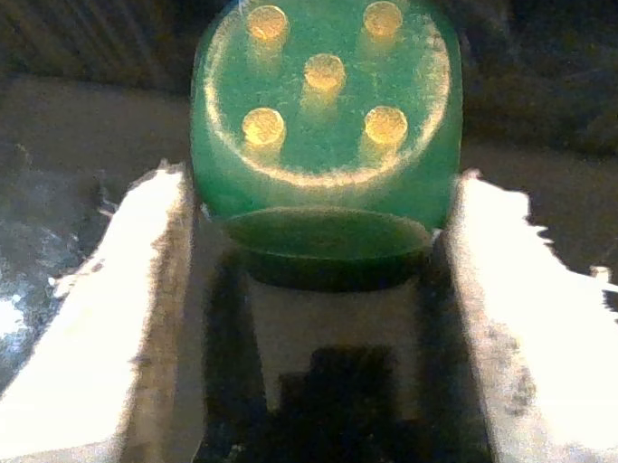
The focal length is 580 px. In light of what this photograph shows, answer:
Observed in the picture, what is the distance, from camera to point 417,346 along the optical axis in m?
0.140

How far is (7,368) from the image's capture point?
5.53 inches

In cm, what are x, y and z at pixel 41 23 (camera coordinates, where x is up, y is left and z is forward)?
(6.4, 8.2, 17.2)

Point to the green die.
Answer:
[326,110]

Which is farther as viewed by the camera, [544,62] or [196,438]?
[544,62]

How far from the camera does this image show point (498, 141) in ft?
0.509

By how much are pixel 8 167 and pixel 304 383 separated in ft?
0.332

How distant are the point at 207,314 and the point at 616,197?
0.106m

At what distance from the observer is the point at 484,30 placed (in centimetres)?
16.6

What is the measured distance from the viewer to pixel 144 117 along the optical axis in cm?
16.0

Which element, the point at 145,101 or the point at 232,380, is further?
the point at 145,101

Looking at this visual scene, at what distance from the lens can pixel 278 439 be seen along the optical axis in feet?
0.445

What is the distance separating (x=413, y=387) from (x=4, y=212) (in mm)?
117

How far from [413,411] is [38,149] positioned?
4.78 inches

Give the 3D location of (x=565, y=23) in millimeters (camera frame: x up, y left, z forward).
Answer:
(58, -71, 166)

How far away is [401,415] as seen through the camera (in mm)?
137

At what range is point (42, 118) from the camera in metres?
0.162
